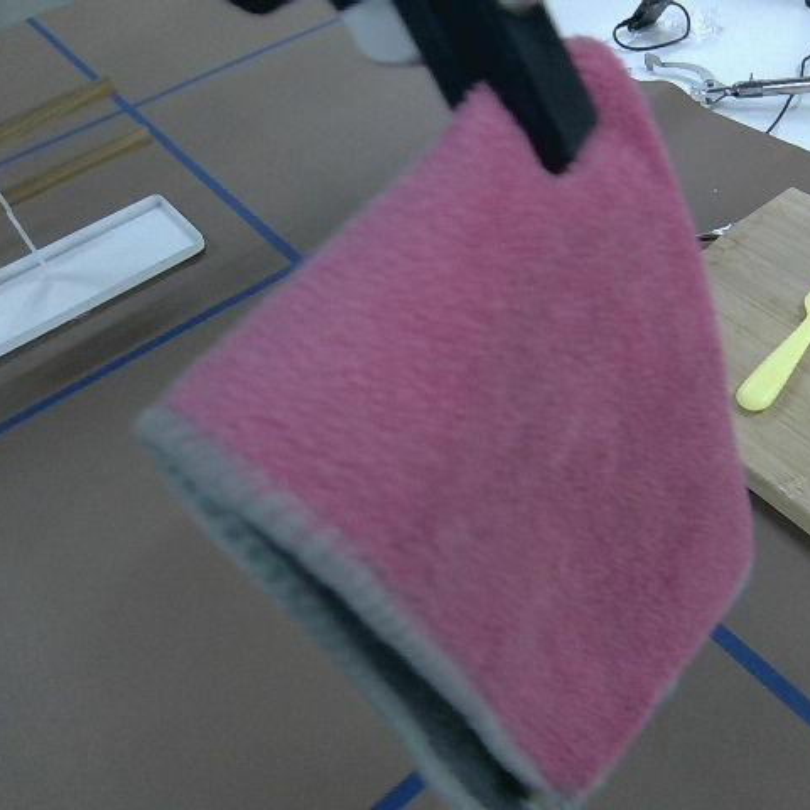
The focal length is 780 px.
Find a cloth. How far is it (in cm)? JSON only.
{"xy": [459, 442], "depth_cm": 14.4}
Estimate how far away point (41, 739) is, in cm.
40.8
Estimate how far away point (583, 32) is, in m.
1.118
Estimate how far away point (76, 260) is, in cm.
69.5
